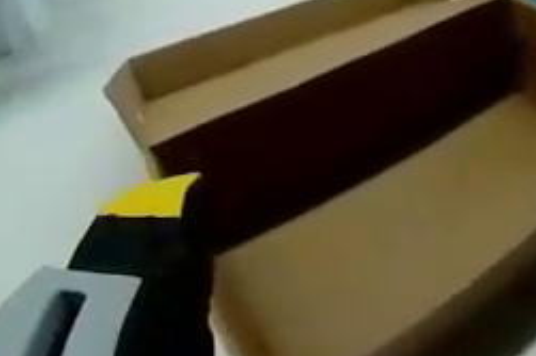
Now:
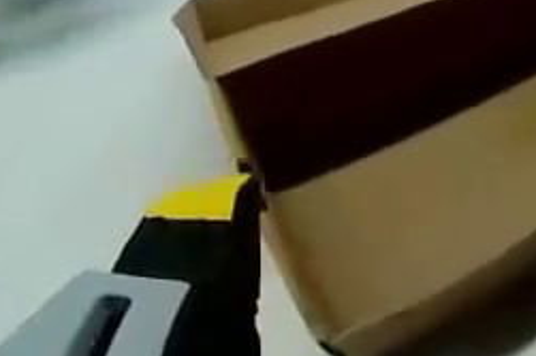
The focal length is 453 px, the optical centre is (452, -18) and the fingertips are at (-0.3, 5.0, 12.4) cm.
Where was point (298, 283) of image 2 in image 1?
[242, 344]
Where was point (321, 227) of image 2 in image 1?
[265, 284]
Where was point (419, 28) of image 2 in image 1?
[350, 84]
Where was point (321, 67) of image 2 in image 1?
[255, 129]
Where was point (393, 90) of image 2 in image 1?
[326, 148]
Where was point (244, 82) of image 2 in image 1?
[178, 149]
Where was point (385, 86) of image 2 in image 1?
[317, 144]
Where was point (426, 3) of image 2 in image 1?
[357, 58]
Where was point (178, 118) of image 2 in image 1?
[118, 178]
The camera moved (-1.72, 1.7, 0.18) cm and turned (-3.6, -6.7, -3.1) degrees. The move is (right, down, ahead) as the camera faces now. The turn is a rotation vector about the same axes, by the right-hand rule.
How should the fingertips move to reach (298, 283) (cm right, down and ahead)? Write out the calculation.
Same point in image 1: (242, 344)
Lens distortion: too large to triangulate
Depth ~ 13.2 cm
Right of the camera ~ -5.6 cm
Down from the camera ~ 11.1 cm
From the fingertips = (right, down, depth) - fingertips = (-5.6, 11.1, 13.2) - (-0.3, 5.0, 12.4) = (-5.3, 6.1, 0.8) cm
Is that point where the fingertips would close? no
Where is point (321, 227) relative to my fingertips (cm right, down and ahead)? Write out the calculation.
Same point in image 1: (265, 284)
Lens distortion: too large to triangulate
Depth ~ 23.2 cm
Right of the camera ~ -7.8 cm
Down from the camera ~ 14.5 cm
From the fingertips = (right, down, depth) - fingertips = (-7.8, 14.5, 23.2) - (-0.3, 5.0, 12.4) = (-7.5, 9.5, 10.8) cm
Is that point where the fingertips would close? no
